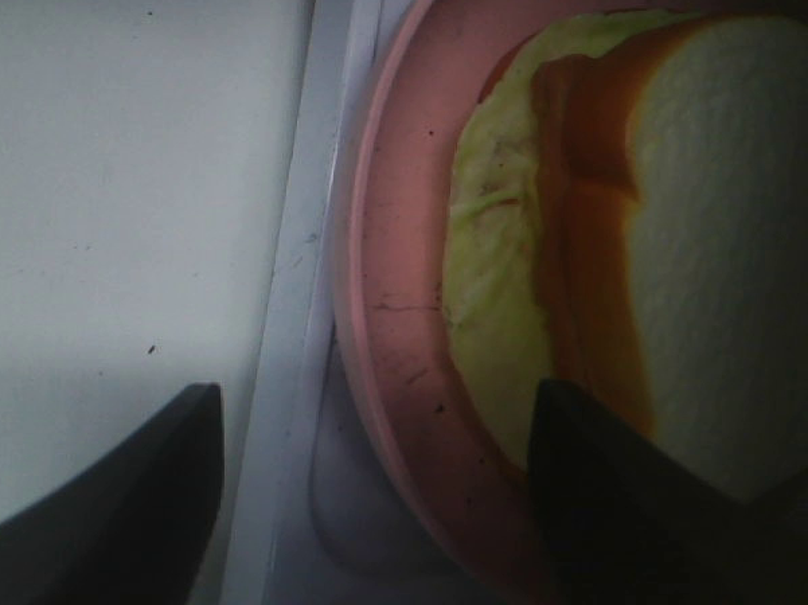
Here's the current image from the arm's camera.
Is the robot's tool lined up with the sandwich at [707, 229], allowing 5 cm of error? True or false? False
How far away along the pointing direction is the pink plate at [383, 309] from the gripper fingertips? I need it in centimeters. 6.1 cm
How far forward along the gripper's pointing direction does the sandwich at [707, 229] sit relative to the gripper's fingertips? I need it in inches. 2.7 in
